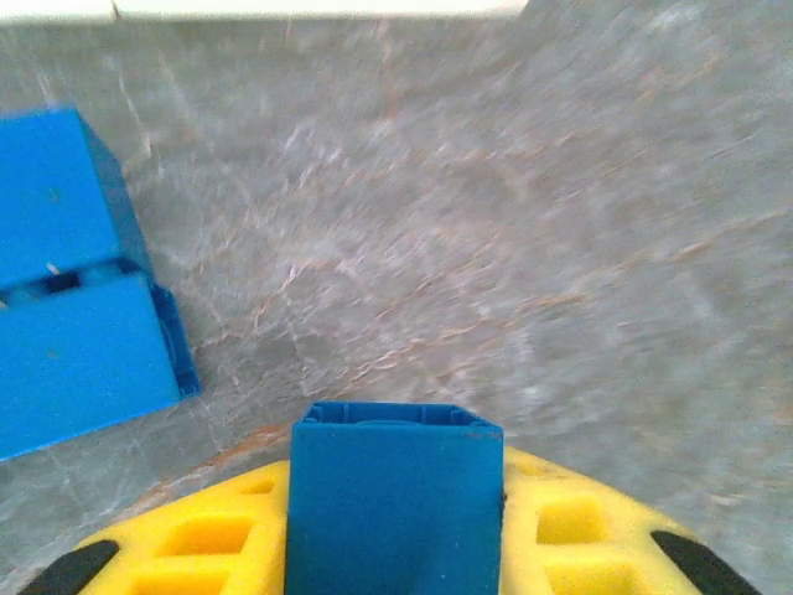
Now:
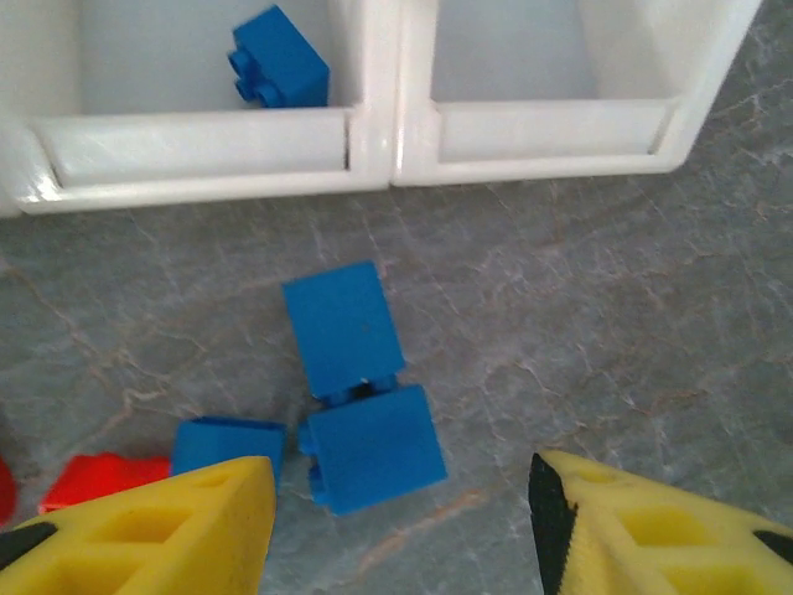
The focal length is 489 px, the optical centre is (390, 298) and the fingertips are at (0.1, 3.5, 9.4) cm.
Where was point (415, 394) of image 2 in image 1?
[132, 288]
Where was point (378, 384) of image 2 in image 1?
[82, 276]
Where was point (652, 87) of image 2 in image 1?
out of view
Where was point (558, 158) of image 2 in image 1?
out of view
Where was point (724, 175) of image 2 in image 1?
[603, 41]
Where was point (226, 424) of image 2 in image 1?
out of view
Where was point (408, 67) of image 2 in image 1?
out of view
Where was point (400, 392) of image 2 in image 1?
[109, 284]
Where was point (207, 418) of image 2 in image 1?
out of view
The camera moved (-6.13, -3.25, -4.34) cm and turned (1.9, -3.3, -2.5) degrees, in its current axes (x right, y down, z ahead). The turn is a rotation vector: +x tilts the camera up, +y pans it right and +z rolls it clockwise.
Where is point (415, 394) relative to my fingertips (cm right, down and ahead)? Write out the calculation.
Match in image 1: (132, 288)
Lens distortion: small
Corrected for the turn = (132, 288) rotated by (-1.9, 3.3, 2.5) degrees = (167, 294)
Disparity in x = 167 − 415 = -248 px
Pixels from centre = 167 − 390 = -223 px
Depth = (focal length × move right − pixels from centre × move ahead) ÷ disparity = (489 × (-6.13) − (-223) × (-4.34)) ÷ (-248) = (-2997.57 − 967.82) ÷ (-248) = -3965.39 ÷ (-248) = 16.0 cm
Right of the camera = (x − centre x) × depth ÷ focal length = (415 − 390) × 16.0 ÷ 489 = 0.8 cm
Down from the camera = (y − centre y) × depth ÷ focal length = (394 − 298) × 16.0 ÷ 489 = 3.1 cm
Offset = (right, down, depth) − fingertips = (0.8, 3.1, 16.0) − (0.1, 3.5, 9.4) = (0.7, -0.4, 6.6) cm
Between the fingers? no
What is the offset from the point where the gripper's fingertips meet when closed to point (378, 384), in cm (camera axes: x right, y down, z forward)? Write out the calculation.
Match in image 1: (82, 276)
Lens distortion: small
Corrected for the turn = (82, 276) rotated by (-1.9, 3.3, 2.5) degrees = (121, 280)
Disparity in x = 121 − 378 = -257 px
Pixels from centre = 121 − 390 = -269 px
Depth = (focal length × move right − pixels from centre × move ahead) ÷ disparity = (489 × (-6.13) − (-269) × (-4.34)) ÷ (-257) = (-2997.57 − 1167.46) ÷ (-257) = -4165.03 ÷ (-257) = 16.2 cm
Right of the camera = (x − centre x) × depth ÷ focal length = (378 − 390) × 16.2 ÷ 489 = -0.4 cm
Down from the camera = (y − centre y) × depth ÷ focal length = (384 − 298) × 16.2 ÷ 489 = 2.8 cm
Offset = (right, down, depth) − fingertips = (-0.4, 2.8, 16.2) − (0.1, 3.5, 9.4) = (-0.5, -0.7, 6.8) cm
Between the fingers? no
